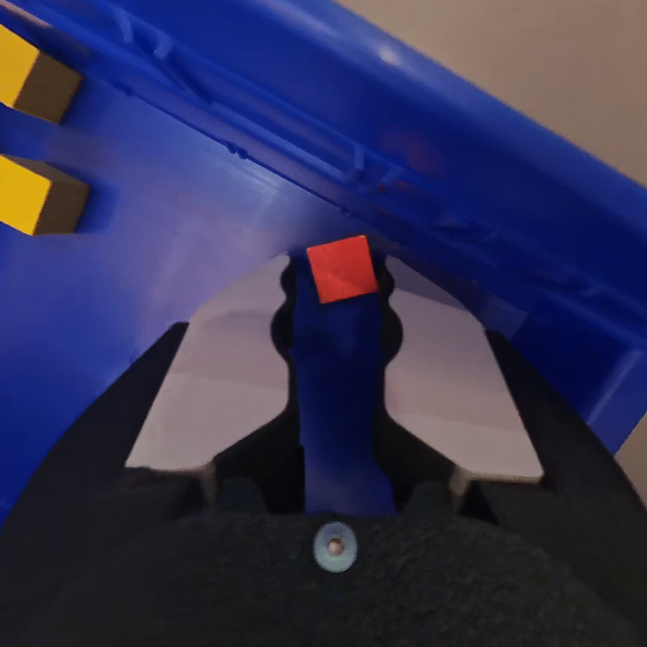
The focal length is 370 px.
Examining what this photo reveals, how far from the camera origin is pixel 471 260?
4.21 inches

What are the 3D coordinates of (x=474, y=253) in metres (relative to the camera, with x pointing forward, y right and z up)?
(0.095, 0.040, 0.019)

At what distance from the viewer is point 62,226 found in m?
0.138

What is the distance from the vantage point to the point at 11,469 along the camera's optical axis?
17.6cm

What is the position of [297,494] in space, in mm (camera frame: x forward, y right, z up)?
(173, -11, -74)

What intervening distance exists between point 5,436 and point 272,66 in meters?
0.194

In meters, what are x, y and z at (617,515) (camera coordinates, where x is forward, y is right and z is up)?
(0.058, 0.045, -0.029)

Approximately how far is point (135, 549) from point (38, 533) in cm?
1.7

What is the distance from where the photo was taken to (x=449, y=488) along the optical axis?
0.066 m

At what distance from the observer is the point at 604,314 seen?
9.0 centimetres

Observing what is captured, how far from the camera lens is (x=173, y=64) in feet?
0.225

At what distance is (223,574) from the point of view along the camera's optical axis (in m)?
0.050

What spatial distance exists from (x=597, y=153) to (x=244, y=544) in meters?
0.170

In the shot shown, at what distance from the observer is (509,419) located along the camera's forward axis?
0.237ft

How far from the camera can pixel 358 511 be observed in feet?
0.575

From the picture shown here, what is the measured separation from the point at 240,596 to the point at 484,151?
0.063 m
